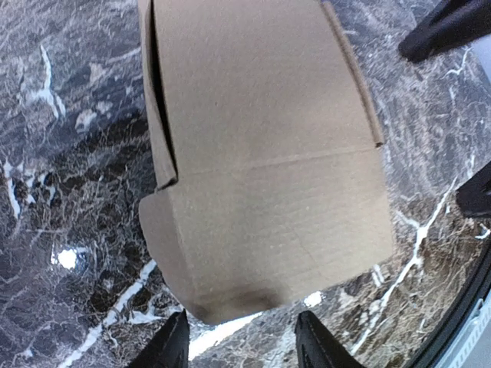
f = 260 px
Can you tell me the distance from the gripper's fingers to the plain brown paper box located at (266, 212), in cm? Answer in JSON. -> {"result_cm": 4.6}
